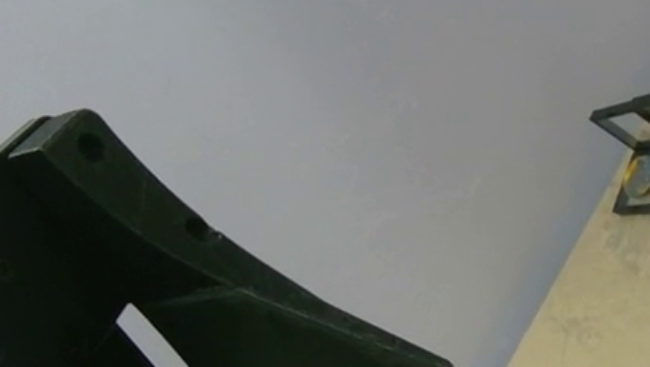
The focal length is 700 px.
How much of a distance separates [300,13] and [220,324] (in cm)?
52.3

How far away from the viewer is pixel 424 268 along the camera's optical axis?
73.4 cm

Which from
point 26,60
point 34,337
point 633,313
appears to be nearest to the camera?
point 34,337

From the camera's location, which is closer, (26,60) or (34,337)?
(34,337)

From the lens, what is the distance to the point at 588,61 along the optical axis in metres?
0.708

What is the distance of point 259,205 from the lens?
705 millimetres

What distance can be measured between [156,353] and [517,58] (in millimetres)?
463

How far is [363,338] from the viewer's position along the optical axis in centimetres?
17.9

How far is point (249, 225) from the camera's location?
2.322 ft

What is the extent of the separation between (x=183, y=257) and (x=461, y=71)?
0.560 m

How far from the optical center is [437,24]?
2.252ft

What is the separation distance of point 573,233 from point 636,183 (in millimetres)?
115

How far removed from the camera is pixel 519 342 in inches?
29.92

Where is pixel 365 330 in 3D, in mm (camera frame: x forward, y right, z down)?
(180, 10, 38)

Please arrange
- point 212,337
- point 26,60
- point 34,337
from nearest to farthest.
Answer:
1. point 34,337
2. point 212,337
3. point 26,60

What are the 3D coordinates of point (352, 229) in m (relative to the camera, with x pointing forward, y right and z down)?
(0.719, 0.029, 0.048)

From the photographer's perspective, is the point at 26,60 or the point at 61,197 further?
the point at 26,60

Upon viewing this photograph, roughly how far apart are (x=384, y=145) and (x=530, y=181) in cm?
16.4

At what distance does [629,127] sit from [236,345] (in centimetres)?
61.8

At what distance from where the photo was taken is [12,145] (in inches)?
7.23

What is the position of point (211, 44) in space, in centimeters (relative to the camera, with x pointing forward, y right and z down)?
(67.1, -9.8, -12.4)

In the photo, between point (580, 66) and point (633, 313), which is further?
point (580, 66)

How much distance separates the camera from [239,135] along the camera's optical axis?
0.690m
